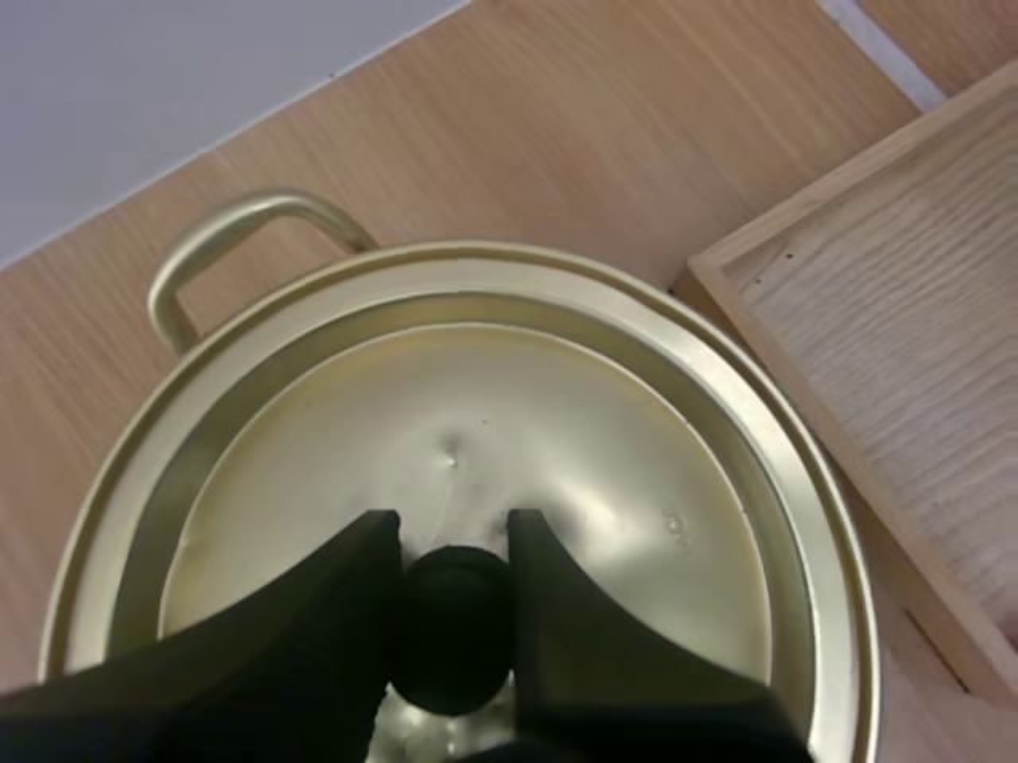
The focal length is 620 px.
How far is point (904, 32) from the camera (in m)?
0.244
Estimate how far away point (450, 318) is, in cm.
14.5
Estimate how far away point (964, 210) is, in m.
0.217
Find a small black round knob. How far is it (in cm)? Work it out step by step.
Pixel: (454, 628)
Edge pixels: (445, 714), (466, 545)
Size in pixels = sqrt((466 - 445)^2 + (714 - 545)^2) = 170 px
Real size ≈ 2.9 cm
Depth = focal length * real size / size in pixels = 620 * 2.9 / 170 = 10.6 cm
